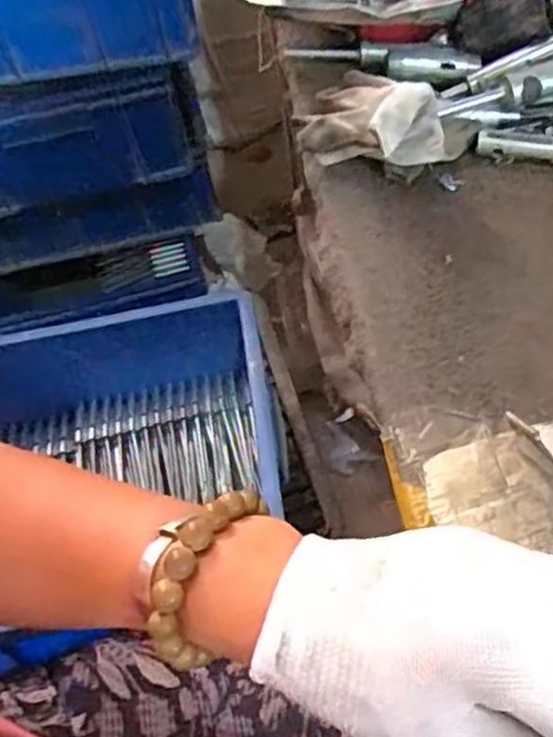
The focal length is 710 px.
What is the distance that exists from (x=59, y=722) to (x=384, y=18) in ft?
1.676

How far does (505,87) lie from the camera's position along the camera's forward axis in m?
0.460

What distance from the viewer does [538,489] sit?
1.085 ft

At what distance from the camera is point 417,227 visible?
1.464 feet

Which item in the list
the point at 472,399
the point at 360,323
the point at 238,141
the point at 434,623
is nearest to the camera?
the point at 434,623

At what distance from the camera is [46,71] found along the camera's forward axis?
0.816 meters

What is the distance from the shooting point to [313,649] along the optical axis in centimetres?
24.9

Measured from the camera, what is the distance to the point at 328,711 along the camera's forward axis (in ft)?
0.817

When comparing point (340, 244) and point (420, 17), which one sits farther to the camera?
point (420, 17)

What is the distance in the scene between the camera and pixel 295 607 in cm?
25.8

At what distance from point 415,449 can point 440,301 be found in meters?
0.103

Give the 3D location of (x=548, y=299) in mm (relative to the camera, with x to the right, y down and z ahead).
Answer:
(166, -42, 411)

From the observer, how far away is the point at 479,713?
0.794 feet

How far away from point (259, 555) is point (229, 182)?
1268 mm

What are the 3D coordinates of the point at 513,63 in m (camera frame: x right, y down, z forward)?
(0.170, -0.217, 0.482)

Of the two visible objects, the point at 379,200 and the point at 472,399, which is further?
the point at 379,200

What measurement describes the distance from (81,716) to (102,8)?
66.9 centimetres

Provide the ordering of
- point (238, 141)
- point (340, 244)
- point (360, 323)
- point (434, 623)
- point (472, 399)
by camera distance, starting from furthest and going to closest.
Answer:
point (238, 141) → point (340, 244) → point (360, 323) → point (472, 399) → point (434, 623)

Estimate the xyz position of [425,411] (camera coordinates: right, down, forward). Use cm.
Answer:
(8.0, 2.3, 36.4)

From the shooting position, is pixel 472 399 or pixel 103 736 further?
pixel 103 736

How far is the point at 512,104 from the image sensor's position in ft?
1.530

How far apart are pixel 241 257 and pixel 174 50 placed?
0.354 m

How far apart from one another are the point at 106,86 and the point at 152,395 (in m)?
0.366
